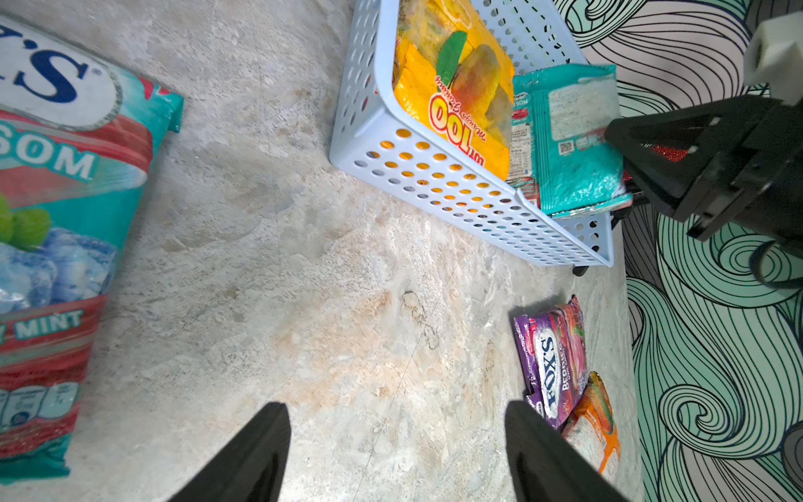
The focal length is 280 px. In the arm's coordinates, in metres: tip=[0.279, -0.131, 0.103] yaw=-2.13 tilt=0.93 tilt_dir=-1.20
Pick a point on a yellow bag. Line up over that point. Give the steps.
Yellow bag: pixel (453, 67)
Going straight down, the gripper lands at: (296, 376)
Offset right in the picture ≈ 0.083 m
Offset up in the picture ≈ 0.207 m
Picture right, in the arm's axes = (cos(yaw), sin(yaw)) = (cos(-2.13), sin(-2.13)) = (-0.531, -0.848)
Picture up, in the arm's axes = (-sin(yaw), cos(yaw)) = (0.848, -0.531)
Move = offset right × picture right + offset up × picture up = 0.083 × (-0.531, -0.848) + 0.207 × (0.848, -0.531) = (0.131, -0.180) m
Goal = tip + move = (0.279, -0.131) + (0.131, -0.180) = (0.410, -0.311) m
Distance to move = √(0.131² + (-0.180)²) = 0.223 m
Lined up before moving (within 0.02 m)? 0.223 ≥ 0.02, so no
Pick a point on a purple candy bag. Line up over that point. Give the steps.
Purple candy bag: pixel (550, 335)
Going straight down, the gripper lands at: (296, 376)
Offset right in the picture ≈ 0.287 m
Offset up in the picture ≈ 0.014 m
Picture right, in the arm's axes = (cos(yaw), sin(yaw)) = (cos(-2.13), sin(-2.13)) = (-0.531, -0.848)
Picture up, in the arm's axes = (-sin(yaw), cos(yaw)) = (0.848, -0.531)
Move = offset right × picture right + offset up × picture up = 0.287 × (-0.531, -0.848) + 0.014 × (0.848, -0.531) = (-0.141, -0.251) m
Goal = tip + move = (0.279, -0.131) + (-0.141, -0.251) = (0.138, -0.382) m
Distance to move = √((-0.141)² + (-0.251)²) = 0.288 m
Lined up before moving (within 0.02 m)? 0.288 ≥ 0.02, so no
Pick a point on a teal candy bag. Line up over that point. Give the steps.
Teal candy bag: pixel (567, 96)
Going straight down, the gripper lands at: (296, 376)
Offset right in the picture ≈ 0.214 m
Offset up in the picture ≈ 0.229 m
Picture right, in the arm's axes = (cos(yaw), sin(yaw)) = (cos(-2.13), sin(-2.13)) = (-0.531, -0.848)
Picture up, in the arm's axes = (-sin(yaw), cos(yaw)) = (0.848, -0.531)
Move = offset right × picture right + offset up × picture up = 0.214 × (-0.531, -0.848) + 0.229 × (0.848, -0.531) = (0.081, -0.303) m
Goal = tip + move = (0.279, -0.131) + (0.081, -0.303) = (0.360, -0.434) m
Distance to move = √(0.081² + (-0.303)²) = 0.314 m
Lined up before moving (within 0.02 m)? 0.314 ≥ 0.02, so no
